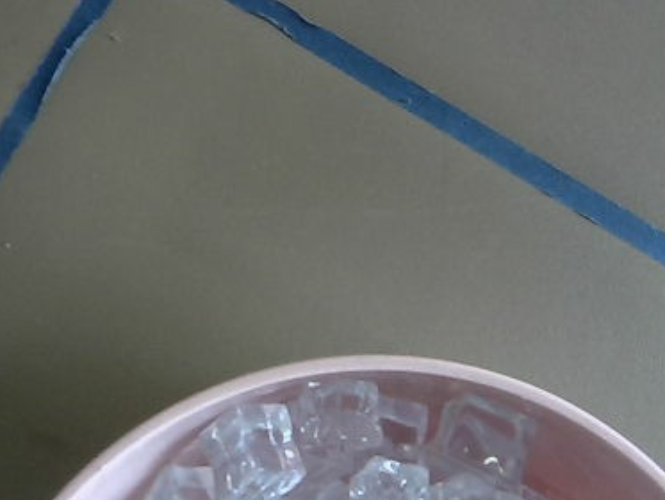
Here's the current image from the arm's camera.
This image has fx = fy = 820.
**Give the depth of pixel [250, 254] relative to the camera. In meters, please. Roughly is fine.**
0.30 m

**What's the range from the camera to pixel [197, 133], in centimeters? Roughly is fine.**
30 cm

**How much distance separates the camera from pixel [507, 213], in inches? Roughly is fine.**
12 in

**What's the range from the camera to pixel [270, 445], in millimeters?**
239 mm

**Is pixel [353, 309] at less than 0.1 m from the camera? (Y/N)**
N

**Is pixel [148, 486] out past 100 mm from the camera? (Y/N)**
Y

